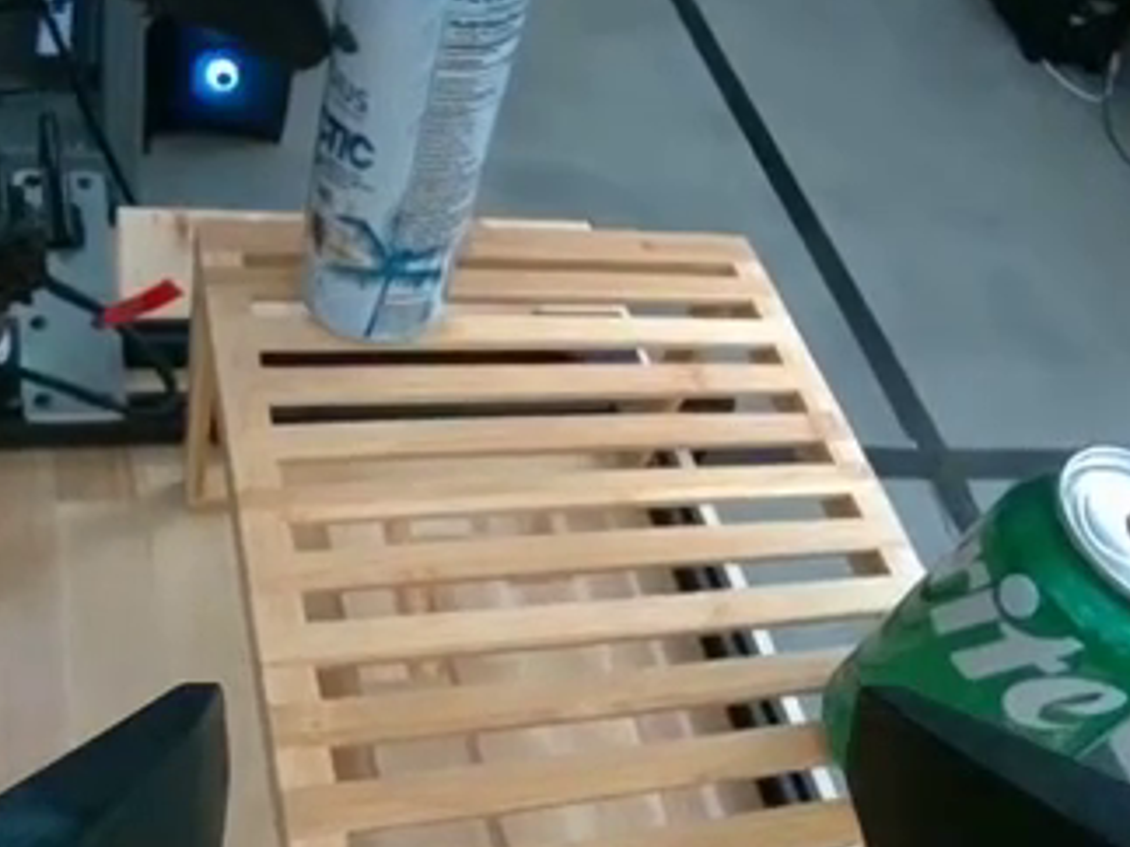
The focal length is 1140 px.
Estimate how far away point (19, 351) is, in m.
0.574
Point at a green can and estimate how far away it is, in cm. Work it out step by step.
Location: (1086, 596)
Edge pixels: (953, 557), (1118, 723)
Span in the image = sqrt((1118 - 953)^2 + (723 - 557)^2) = 234 px
Actual span: about 5.8 cm
Depth = focal length * actual span / span in the image = 1140 * 5.8 / 234 = 28.3 cm
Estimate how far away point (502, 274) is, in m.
0.475
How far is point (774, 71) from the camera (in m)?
2.785
